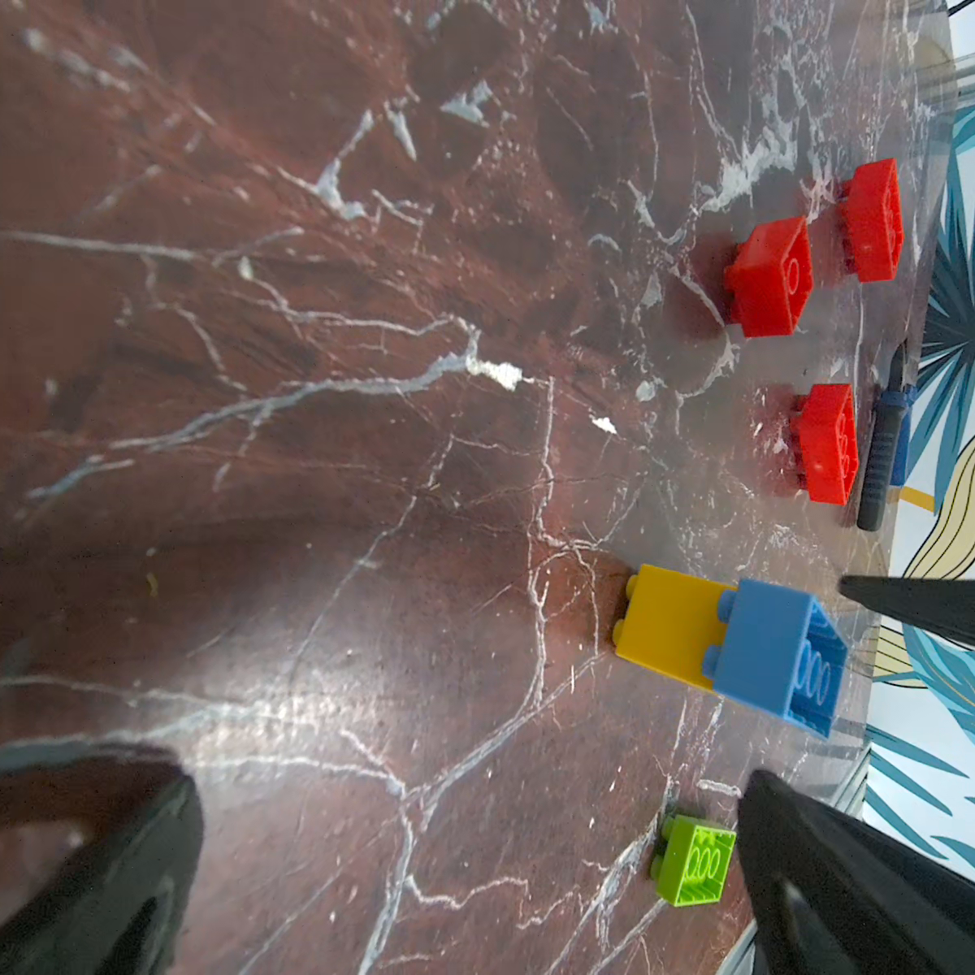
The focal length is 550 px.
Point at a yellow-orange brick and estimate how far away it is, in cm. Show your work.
Position in the image: (672, 623)
Opposite edges: (659, 673), (684, 574)
Size in the image = √((684 − 659)² + (673 − 574)²) = 102 px
Physical size ≈ 3.2 cm
Depth = focal length × physical size ÷ size in the image = 550 × 3.2 ÷ 102 = 17.3 cm
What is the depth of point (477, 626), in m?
0.146
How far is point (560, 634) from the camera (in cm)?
17.4
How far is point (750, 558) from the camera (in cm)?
29.4
